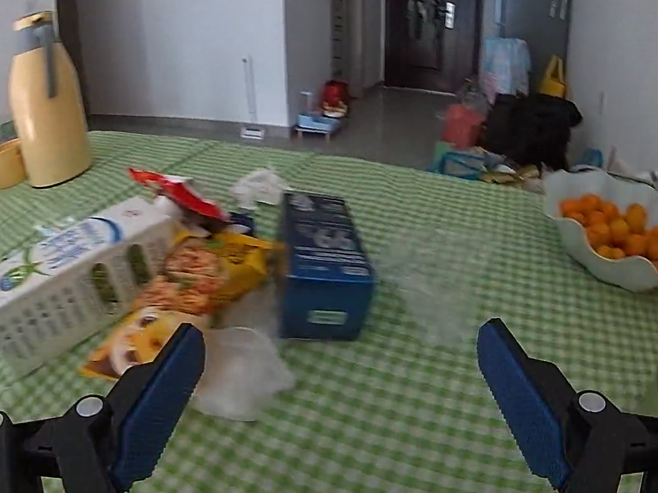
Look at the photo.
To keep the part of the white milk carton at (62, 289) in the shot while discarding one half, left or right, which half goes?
Right.
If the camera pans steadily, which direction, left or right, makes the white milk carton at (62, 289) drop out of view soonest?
Right.
